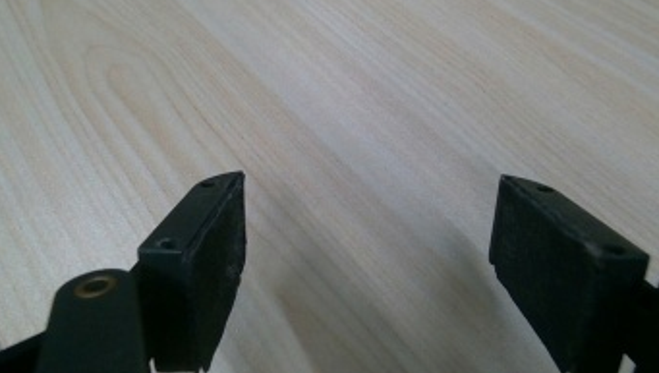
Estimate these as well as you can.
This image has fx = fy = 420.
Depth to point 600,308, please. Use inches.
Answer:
The camera sees point 600,308 at a depth of 2.6 inches.
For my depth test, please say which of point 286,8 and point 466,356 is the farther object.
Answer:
Of point 286,8 and point 466,356, the camera is farther from point 286,8.
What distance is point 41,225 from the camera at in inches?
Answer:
The range from the camera to point 41,225 is 5.2 inches.
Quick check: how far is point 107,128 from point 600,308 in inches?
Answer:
The distance of point 107,128 from point 600,308 is about 5.7 inches.
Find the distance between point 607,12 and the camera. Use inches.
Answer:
Measured from the camera, point 607,12 is 5.7 inches away.
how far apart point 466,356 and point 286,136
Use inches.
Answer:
Between point 466,356 and point 286,136, the distance is 3.2 inches.
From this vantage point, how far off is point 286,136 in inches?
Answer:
Point 286,136 lies at roughly 5.4 inches from the camera.
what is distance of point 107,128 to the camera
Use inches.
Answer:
From the lens, point 107,128 is about 5.6 inches away.
